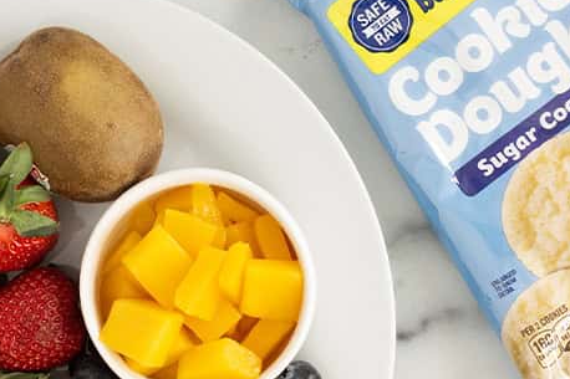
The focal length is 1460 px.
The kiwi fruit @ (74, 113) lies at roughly 49.2 cm from the camera.
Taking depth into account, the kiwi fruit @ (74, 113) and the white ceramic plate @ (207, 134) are 6.3 cm apart.
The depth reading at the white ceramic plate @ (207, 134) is 53.9 cm.
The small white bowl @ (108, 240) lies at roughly 51.2 cm from the camera.
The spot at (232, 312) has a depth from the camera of 50.6 cm.
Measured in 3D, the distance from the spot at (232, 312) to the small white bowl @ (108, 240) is 5.1 cm.
